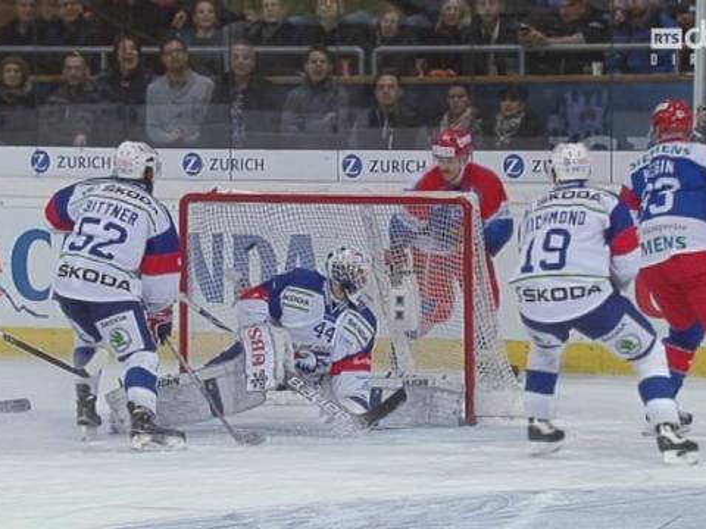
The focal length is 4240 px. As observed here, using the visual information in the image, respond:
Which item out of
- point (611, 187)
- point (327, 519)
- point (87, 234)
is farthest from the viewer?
point (611, 187)

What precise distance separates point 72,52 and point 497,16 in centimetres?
243

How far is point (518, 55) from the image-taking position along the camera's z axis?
64.3 ft

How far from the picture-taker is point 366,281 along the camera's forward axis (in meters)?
15.8

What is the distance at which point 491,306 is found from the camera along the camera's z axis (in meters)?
16.8

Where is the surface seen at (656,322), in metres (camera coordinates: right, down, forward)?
(1.32, 0.25, 18.42)

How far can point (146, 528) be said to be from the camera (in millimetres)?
12050

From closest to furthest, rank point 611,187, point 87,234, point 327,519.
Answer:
point 327,519 < point 87,234 < point 611,187

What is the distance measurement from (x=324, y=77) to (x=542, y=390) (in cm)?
580

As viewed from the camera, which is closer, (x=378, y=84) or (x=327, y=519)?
(x=327, y=519)

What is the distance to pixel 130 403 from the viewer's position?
14.8 metres

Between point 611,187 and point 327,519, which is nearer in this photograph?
point 327,519

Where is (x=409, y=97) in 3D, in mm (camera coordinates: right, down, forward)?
(267, -786, 19956)

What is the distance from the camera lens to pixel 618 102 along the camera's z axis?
19229 millimetres

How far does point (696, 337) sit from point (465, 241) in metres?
1.22

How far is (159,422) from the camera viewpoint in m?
15.5

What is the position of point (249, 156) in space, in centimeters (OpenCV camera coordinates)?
(-49, -51, 2014)

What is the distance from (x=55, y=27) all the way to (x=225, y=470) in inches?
287

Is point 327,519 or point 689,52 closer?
point 327,519

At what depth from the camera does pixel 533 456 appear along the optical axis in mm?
14654

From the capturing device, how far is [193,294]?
17136 millimetres

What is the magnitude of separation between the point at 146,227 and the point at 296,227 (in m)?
2.18

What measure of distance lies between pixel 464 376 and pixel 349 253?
40.7 inches
